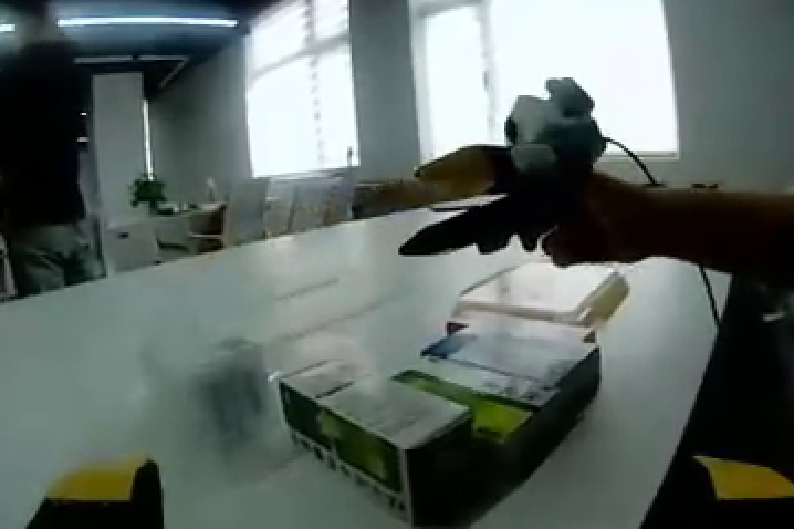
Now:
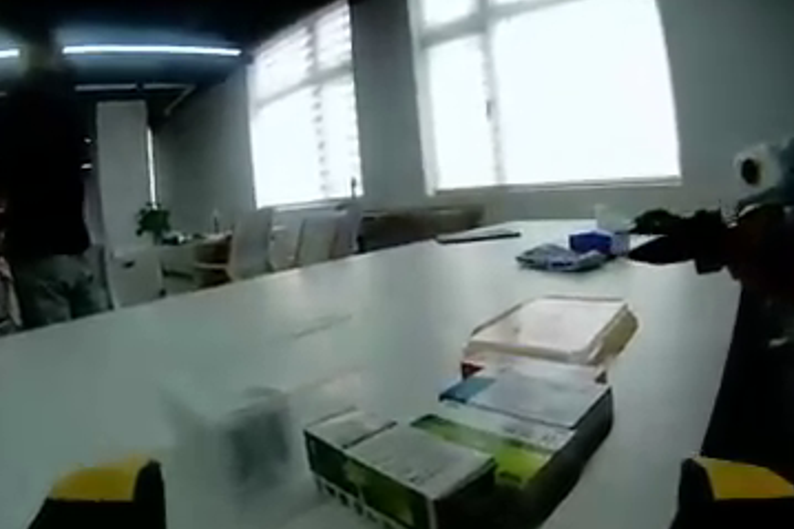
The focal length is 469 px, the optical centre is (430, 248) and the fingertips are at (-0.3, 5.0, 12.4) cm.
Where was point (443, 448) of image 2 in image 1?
[419, 399]
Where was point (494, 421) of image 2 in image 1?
[475, 377]
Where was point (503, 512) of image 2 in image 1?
[481, 466]
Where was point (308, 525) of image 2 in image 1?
[283, 478]
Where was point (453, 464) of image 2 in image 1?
[428, 415]
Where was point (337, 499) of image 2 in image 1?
[311, 452]
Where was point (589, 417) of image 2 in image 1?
[574, 375]
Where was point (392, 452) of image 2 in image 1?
[366, 402]
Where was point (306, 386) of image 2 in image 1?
[281, 338]
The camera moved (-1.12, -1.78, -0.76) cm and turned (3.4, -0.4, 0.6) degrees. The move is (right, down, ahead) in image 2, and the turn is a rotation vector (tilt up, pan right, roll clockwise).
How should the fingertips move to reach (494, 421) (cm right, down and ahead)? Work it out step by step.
Same point in image 1: (475, 377)
Lens distortion: too large to triangulate
Depth by eye ≈ 33.1 cm
Right of the camera ≈ 4.8 cm
Down from the camera ≈ 12.9 cm
Offset = (right, down, depth) − fingertips = (4.8, 12.9, 33.1) − (-0.3, 5.0, 12.4) = (5.1, 7.9, 20.7) cm
Would the fingertips close on that exact spot? no
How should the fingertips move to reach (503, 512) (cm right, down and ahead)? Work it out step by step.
Same point in image 1: (481, 466)
Lens distortion: too large to triangulate
Depth by eye ≈ 24.9 cm
Right of the camera ≈ 4.4 cm
Down from the camera ≈ 16.0 cm
Offset = (right, down, depth) − fingertips = (4.4, 16.0, 24.9) − (-0.3, 5.0, 12.4) = (4.7, 11.0, 12.5) cm
Would the fingertips close on that exact spot? no
